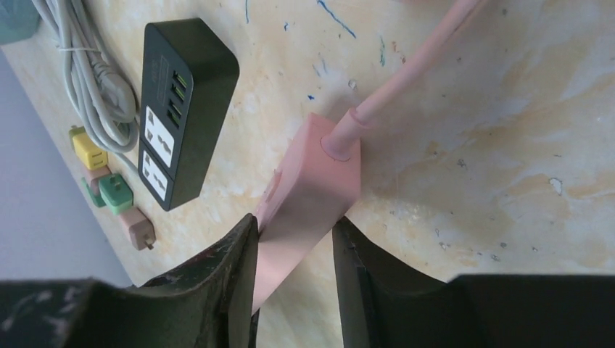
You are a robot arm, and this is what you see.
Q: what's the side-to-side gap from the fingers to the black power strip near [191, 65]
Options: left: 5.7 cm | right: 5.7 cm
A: left: 5.7 cm
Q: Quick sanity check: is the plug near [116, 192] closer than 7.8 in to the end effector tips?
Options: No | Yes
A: No
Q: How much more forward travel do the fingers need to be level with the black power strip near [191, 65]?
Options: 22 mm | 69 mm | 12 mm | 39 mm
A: 69 mm
